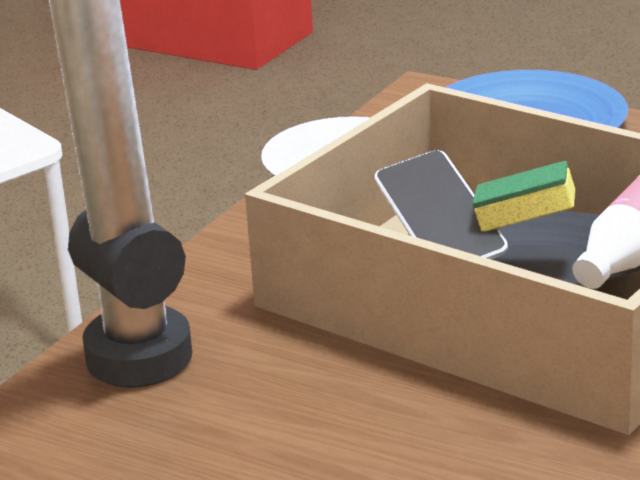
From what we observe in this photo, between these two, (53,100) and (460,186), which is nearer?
(460,186)

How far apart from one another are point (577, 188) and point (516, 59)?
2824mm

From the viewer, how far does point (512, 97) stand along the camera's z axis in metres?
2.000

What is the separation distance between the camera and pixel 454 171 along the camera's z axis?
1.600 metres

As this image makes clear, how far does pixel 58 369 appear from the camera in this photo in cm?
153.1

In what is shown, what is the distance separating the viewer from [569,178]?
154.3cm

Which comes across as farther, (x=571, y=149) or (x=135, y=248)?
(x=571, y=149)

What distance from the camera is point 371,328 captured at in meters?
1.526

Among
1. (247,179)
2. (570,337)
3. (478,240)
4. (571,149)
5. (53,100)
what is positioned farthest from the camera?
(53,100)

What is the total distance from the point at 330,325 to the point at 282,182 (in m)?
0.142

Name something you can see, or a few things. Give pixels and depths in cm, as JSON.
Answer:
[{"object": "sponge", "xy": [524, 196], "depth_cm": 152.0}]

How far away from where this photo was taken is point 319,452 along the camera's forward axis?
4.572 ft

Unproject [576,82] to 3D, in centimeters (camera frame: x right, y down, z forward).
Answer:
(30.4, -18.7, 199.6)

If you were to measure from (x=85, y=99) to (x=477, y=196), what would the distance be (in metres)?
0.382

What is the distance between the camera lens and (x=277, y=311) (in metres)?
1.595

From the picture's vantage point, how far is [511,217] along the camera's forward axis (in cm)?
152.8

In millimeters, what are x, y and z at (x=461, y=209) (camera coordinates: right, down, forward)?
(131, -28, 1563)

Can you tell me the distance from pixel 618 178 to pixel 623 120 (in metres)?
0.252
